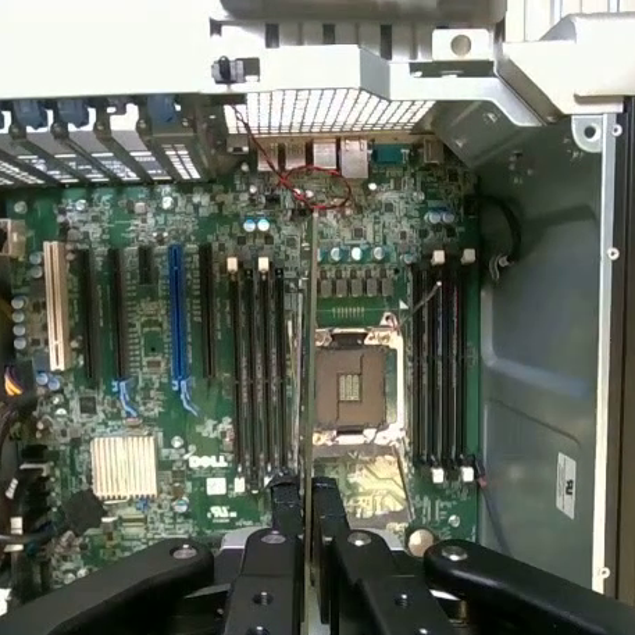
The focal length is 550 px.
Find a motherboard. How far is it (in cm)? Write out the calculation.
Location: (164, 295)
Opposite edges: (36, 385), (477, 336)
Apparent span = √((477 - 36)² + (385 - 336)²) = 444 px
True span ≈ 30.4 cm
Depth = focal length × true span / apparent span = 550 × 30.4 / 444 = 37.7 cm
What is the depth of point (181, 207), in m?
0.37
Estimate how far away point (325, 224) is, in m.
0.37
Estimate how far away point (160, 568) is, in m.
0.10
